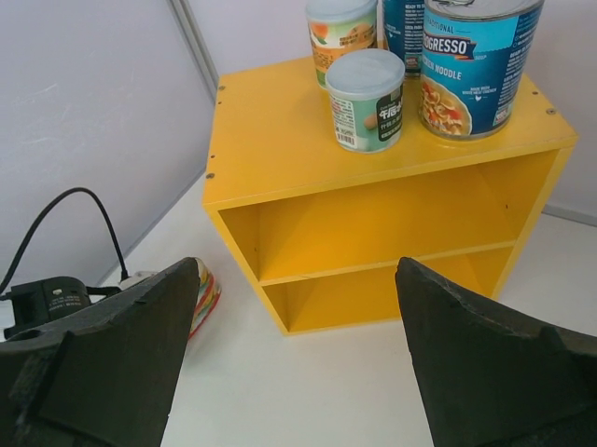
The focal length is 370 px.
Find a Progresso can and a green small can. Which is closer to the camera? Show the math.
Progresso can: pixel (478, 41), depth ~ 26.5 cm
Green small can: pixel (366, 79), depth ~ 30.3 cm
Comparison: 26.5 < 30.3
Closer: Progresso can
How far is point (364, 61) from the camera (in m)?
0.319
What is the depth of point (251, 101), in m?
0.444
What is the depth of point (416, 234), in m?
0.473
